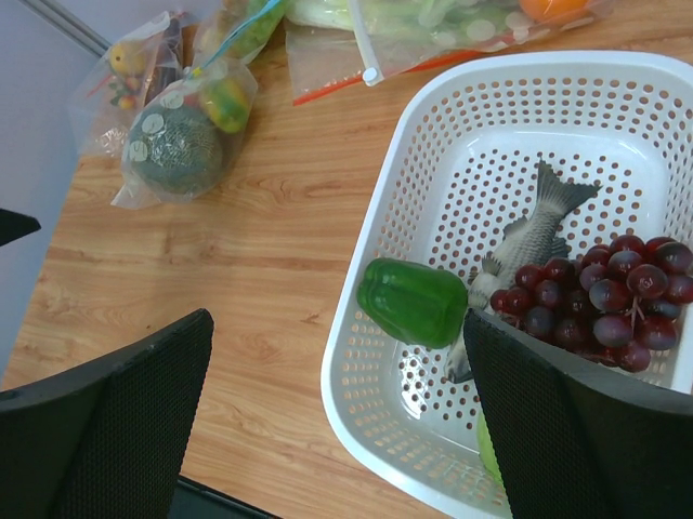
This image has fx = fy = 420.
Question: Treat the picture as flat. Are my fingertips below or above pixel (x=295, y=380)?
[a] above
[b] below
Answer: a

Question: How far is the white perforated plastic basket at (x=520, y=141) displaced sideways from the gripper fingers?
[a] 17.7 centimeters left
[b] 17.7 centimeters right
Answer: b

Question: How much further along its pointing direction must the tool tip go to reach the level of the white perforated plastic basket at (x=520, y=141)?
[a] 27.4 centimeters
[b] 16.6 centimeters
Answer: a

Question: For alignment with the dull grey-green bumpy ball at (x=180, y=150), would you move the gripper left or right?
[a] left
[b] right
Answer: a

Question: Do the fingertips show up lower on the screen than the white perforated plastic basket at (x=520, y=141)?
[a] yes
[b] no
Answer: a

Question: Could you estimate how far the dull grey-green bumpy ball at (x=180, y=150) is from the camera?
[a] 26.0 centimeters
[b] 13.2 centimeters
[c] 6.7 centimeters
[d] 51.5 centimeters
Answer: d

